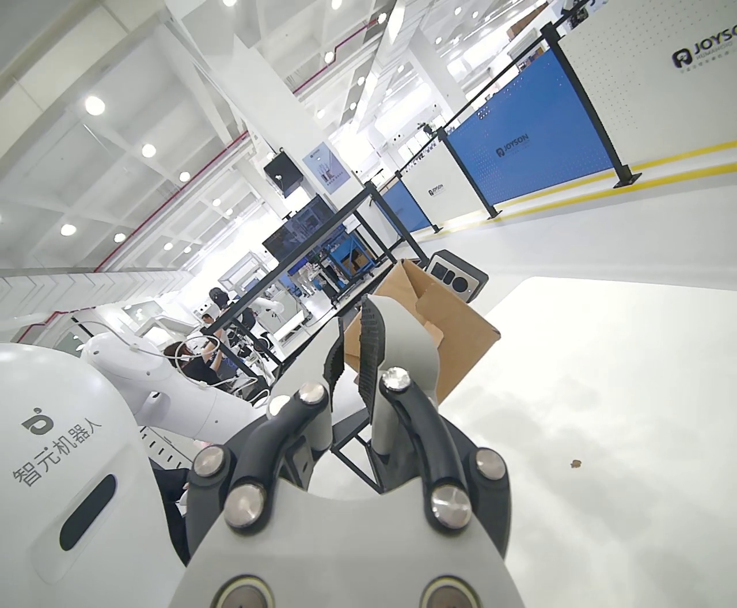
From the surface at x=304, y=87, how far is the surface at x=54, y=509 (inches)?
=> about 225.5 inches
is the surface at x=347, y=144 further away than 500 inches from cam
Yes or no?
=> no
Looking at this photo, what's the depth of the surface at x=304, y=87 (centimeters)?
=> about 444.9 centimeters
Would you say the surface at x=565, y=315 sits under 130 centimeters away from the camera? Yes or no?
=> yes
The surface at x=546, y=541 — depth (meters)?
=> about 0.317 meters
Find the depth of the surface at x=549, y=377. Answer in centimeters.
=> about 48.5 centimeters
